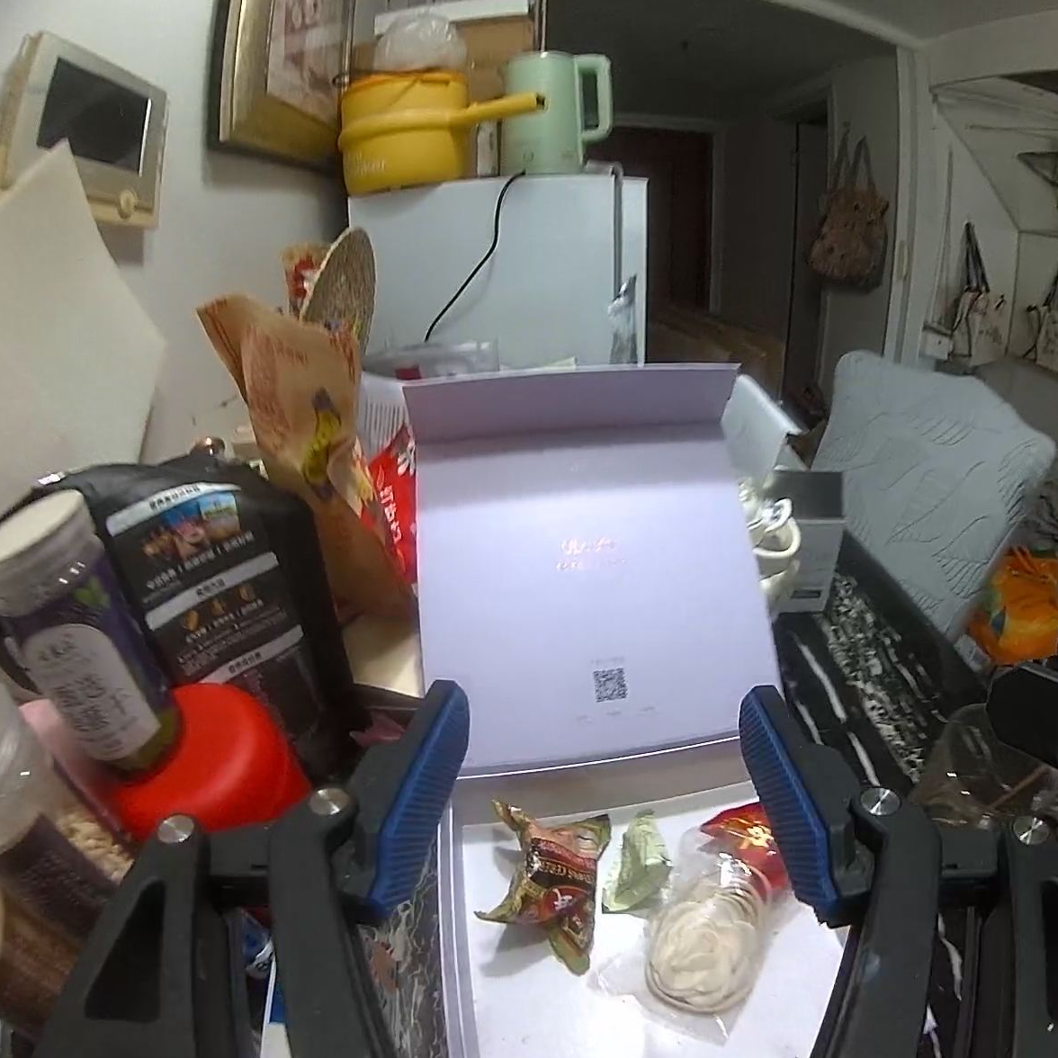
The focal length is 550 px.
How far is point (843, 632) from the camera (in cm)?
50.1
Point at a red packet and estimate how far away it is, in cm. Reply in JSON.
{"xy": [744, 839], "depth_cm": 28.7}
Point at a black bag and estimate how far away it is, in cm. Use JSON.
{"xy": [233, 588], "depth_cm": 25.7}
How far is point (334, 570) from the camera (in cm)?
32.8
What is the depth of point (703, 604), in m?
0.351
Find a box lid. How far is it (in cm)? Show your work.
Pixel: (584, 588)
Endpoints: (573, 371), (608, 758)
Size in the image = √((608 - 573)² + (758 - 371)²) = 389 px
Actual size ≈ 24.4 cm
Depth = focal length · actual size / size in the image = 550 · 24.4 / 389 = 34.5 cm
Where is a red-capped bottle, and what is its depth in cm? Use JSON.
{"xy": [223, 766], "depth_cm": 18.7}
